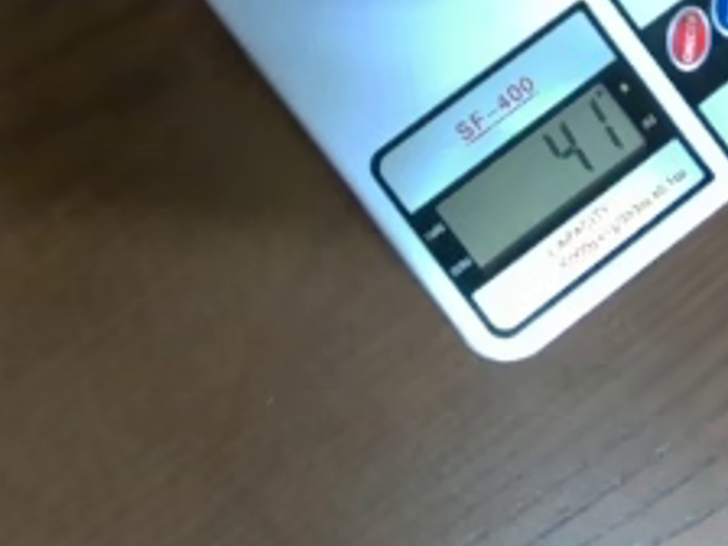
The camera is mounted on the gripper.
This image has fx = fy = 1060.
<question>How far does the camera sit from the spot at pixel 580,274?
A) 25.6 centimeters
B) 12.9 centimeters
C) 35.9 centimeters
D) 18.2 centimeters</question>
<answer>A</answer>
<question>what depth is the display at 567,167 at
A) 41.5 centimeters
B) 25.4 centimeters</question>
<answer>B</answer>
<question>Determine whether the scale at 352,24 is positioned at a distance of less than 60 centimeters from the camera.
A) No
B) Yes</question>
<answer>B</answer>
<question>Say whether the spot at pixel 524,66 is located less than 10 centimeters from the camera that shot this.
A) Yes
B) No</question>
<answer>B</answer>
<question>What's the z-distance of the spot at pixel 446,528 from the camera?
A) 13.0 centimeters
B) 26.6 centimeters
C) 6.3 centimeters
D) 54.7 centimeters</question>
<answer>B</answer>
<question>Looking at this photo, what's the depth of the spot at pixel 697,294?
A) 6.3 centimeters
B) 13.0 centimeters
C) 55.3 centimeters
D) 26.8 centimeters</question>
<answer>D</answer>
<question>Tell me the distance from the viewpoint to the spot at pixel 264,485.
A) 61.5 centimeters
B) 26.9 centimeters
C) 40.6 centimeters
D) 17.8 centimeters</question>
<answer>B</answer>
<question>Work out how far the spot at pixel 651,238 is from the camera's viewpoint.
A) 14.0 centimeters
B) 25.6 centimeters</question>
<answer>B</answer>
